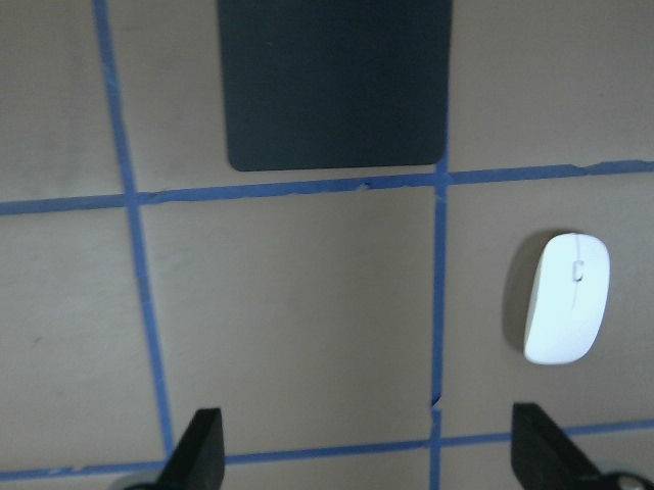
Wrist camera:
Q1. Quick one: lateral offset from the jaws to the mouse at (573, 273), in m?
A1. 0.179 m to the right.

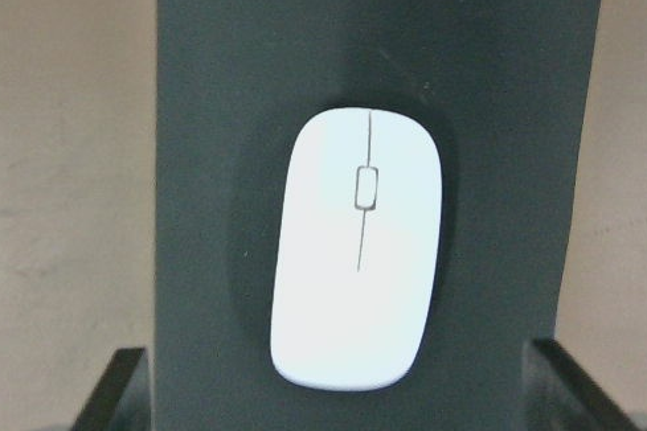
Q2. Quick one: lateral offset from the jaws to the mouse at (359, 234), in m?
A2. 0.013 m to the right.

